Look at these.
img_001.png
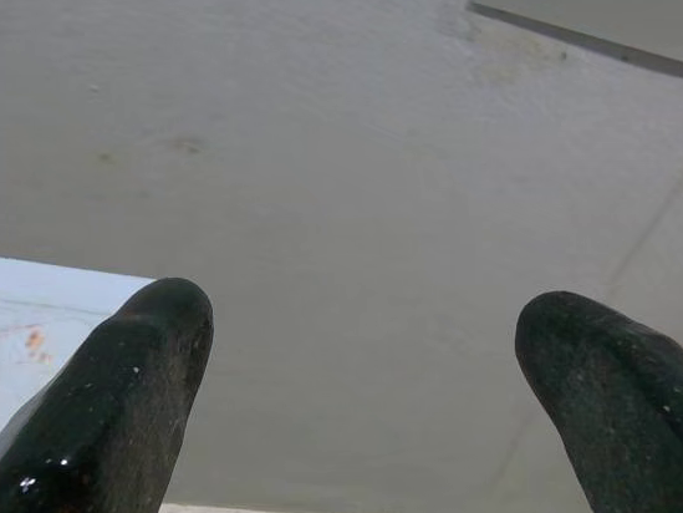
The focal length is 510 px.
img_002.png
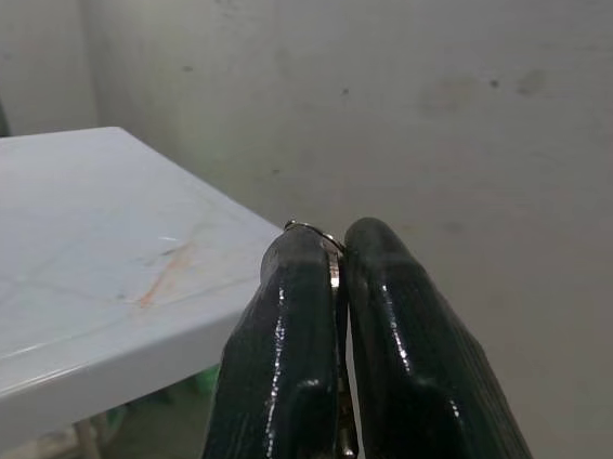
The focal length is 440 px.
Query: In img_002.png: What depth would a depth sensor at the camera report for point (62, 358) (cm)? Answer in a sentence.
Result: Point (62, 358) sits about 29.1 centimeters away.
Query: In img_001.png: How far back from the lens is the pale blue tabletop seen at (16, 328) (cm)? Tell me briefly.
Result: 17.9 centimeters.
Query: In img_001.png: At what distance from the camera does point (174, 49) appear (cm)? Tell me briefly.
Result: About 38.7 centimeters.
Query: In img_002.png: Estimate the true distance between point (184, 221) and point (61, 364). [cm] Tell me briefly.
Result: Around 22.9 centimeters, point to point.
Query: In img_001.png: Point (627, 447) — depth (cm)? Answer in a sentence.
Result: It's 7.0 centimeters away.
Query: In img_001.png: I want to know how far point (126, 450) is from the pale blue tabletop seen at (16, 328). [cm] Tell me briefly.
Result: About 14.8 centimeters, straight-line.
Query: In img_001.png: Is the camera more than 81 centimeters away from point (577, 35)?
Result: no
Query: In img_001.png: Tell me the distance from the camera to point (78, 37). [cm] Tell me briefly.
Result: Somewhere near 37.8 centimeters.
